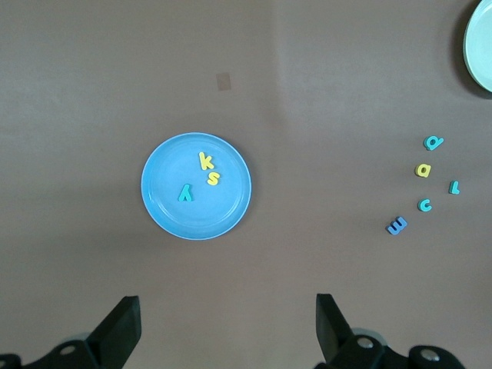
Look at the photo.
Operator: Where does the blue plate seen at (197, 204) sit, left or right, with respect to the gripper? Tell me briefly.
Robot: Left, as far as I can tell.
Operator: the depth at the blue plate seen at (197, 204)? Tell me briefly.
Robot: Close to 56.3 centimetres.
